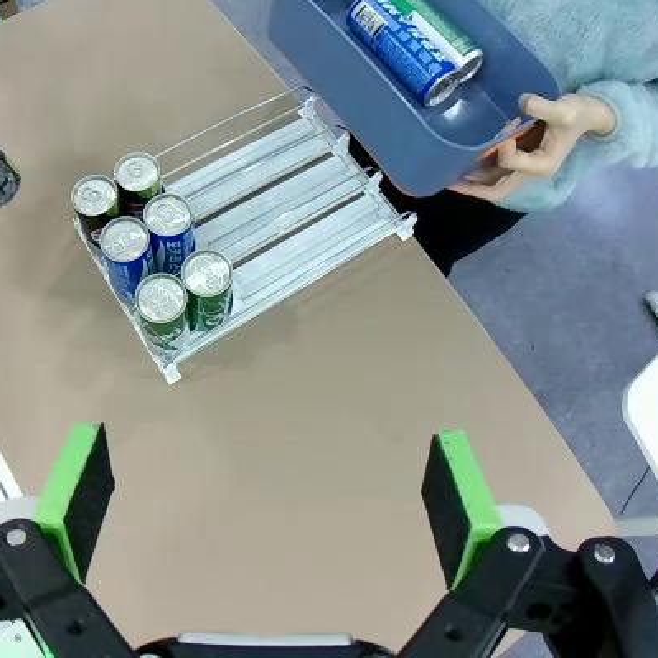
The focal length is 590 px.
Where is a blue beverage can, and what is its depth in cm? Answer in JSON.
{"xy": [124, 236], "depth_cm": 59.8}
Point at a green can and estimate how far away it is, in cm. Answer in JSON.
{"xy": [436, 27], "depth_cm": 57.0}
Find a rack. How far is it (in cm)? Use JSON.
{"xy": [279, 197], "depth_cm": 78.8}
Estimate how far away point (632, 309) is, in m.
1.80
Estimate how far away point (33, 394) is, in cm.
66.6
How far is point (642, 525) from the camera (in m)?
0.87
